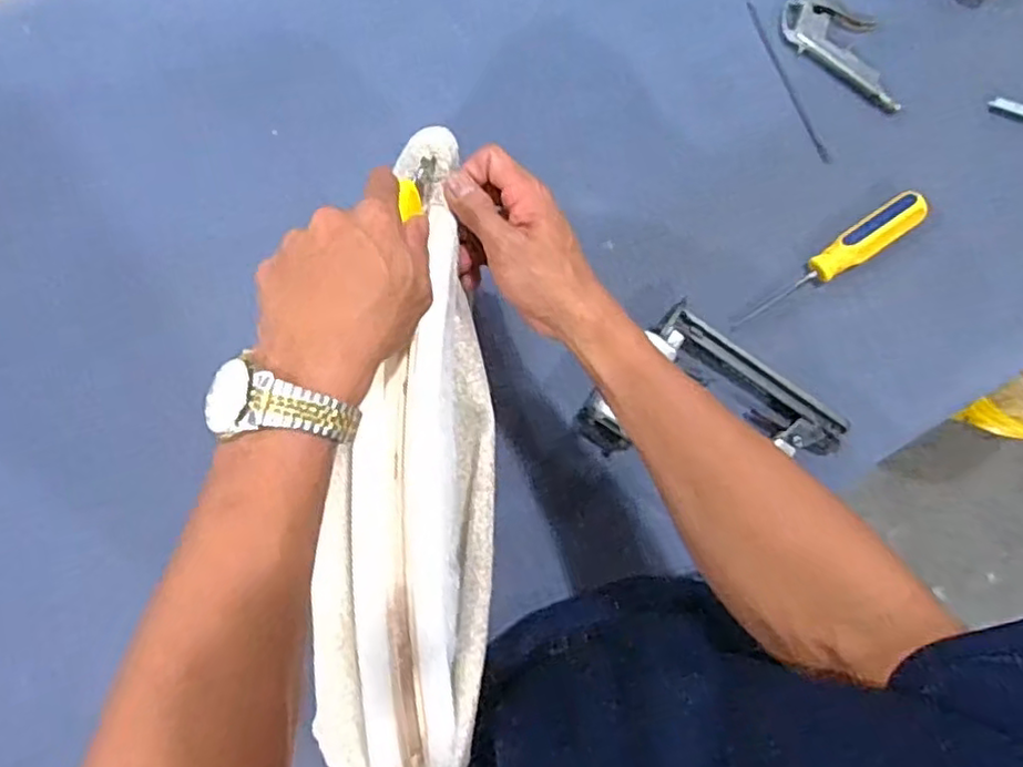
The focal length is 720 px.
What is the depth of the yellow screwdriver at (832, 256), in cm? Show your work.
Edges: (734, 330), (925, 198)
Actual size parallel to the image plane: about 20.6 cm
Apparent size = sqrt((925 - 734)^2 + (330 - 198)^2) = 232 px
Depth = focal length * actual size / apparent size = 720 * 20.6 / 232 = 63.9 cm
